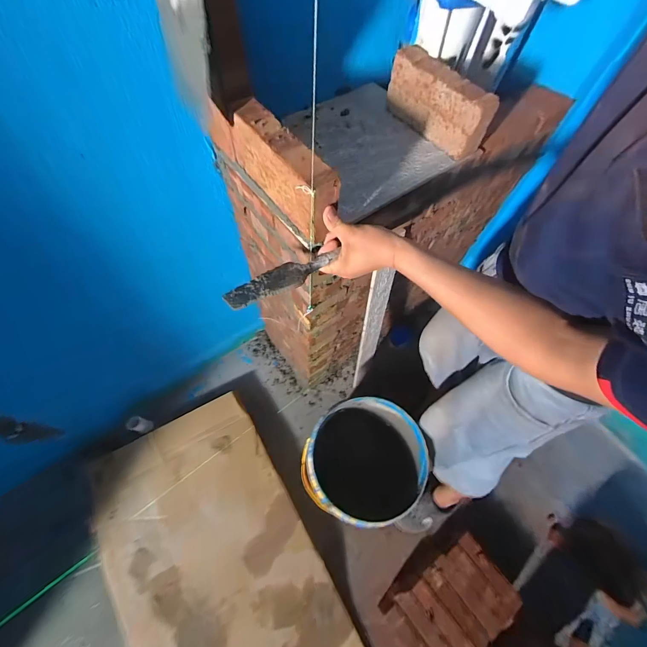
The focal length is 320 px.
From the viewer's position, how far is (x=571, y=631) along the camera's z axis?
0.86 m

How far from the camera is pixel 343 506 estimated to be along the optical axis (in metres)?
0.84

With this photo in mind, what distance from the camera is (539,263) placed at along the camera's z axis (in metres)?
0.35

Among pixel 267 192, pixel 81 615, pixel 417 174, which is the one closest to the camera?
pixel 267 192

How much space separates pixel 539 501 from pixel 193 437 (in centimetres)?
122.2

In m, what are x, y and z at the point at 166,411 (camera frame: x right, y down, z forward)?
(-0.547, 0.306, 1.119)

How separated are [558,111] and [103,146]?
1085 millimetres

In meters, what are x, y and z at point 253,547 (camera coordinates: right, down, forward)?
(-0.219, 0.700, 1.001)

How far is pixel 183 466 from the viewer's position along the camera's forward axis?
105.8cm

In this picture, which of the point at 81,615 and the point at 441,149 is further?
the point at 81,615

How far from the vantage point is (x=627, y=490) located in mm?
1133

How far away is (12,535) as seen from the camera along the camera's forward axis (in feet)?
3.75

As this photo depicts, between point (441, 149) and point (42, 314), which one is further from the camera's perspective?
point (42, 314)

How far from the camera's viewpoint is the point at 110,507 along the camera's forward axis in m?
0.98

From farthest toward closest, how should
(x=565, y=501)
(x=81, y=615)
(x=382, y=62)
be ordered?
(x=565, y=501), (x=81, y=615), (x=382, y=62)

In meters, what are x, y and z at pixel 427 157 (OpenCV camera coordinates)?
(0.204, -0.327, 0.629)

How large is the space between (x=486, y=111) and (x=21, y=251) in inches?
37.10

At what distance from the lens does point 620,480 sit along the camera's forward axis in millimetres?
1153

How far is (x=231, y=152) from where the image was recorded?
1.807 ft

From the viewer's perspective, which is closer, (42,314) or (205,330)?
(42,314)

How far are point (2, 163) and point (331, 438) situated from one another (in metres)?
1.10

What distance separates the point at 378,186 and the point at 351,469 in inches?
32.45

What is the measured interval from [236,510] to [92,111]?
1130mm
